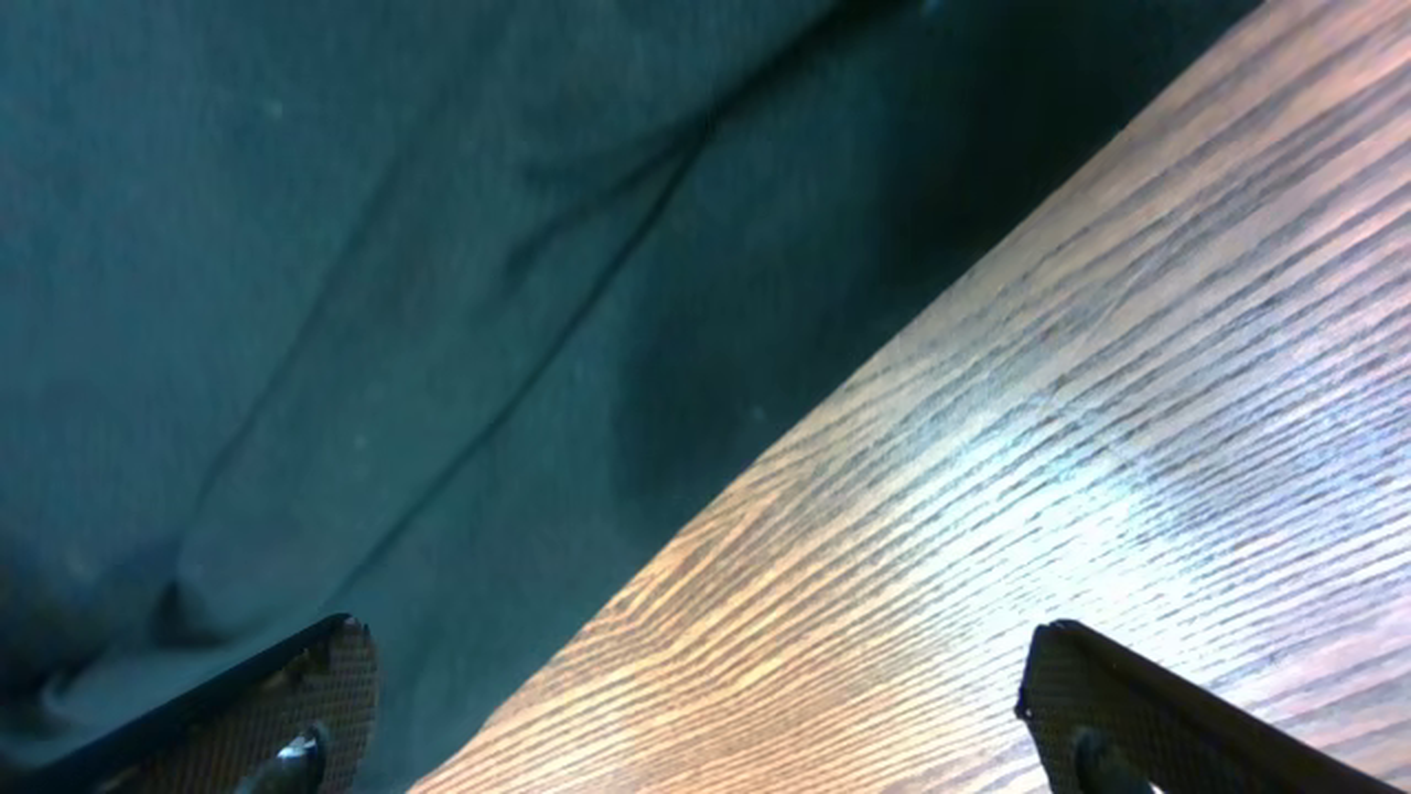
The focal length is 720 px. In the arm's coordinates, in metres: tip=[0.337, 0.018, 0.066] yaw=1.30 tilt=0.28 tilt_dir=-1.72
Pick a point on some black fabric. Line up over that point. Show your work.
Black fabric: at (457, 256)
Spot straight below the gripper: (793, 407)
Offset right in the picture ≈ -0.081 m
Offset up in the picture ≈ 0.027 m
Picture right, in the arm's axes = (cos(yaw), sin(yaw)) = (cos(1.30), sin(1.30)) = (0.267, 0.964)
Picture up, in the arm's axes = (-sin(yaw), cos(yaw)) = (-0.964, 0.267)
Move = offset right * picture right + offset up * picture up = -0.081 * (0.267, 0.964) + 0.027 * (-0.964, 0.267) = (-0.048, -0.071) m
New position = tip + move = (0.337, 0.018) + (-0.048, -0.071) = (0.289, -0.053) m
Length of the move = sqrt((-0.048)^2 + (-0.071)^2) = 0.086 m
Lined up before moving (within 0.02 m)? 0.086 >= 0.02, so no
